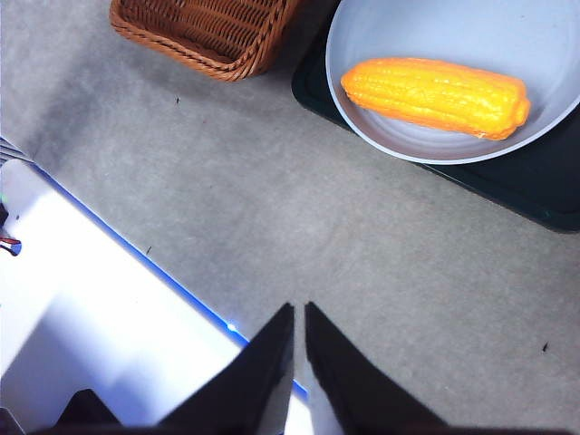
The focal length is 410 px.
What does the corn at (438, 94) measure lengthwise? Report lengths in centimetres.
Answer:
About 13.5 cm
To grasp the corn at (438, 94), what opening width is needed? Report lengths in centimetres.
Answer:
About 4.6 cm
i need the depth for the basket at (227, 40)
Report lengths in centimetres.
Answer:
About 40.8 cm
